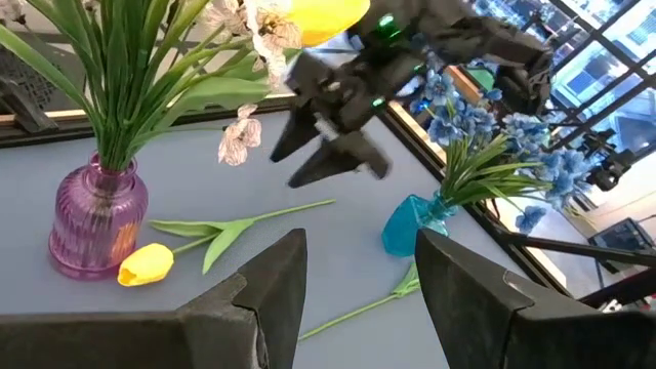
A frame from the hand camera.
Width of the yellow flower @ x=147, y=265 please. [inches] Return JSON.
=> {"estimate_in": 1.2}
Which is further off, the broad green leaf @ x=221, y=242 or the stem @ x=391, y=297? Return JSON.
=> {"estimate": "stem"}
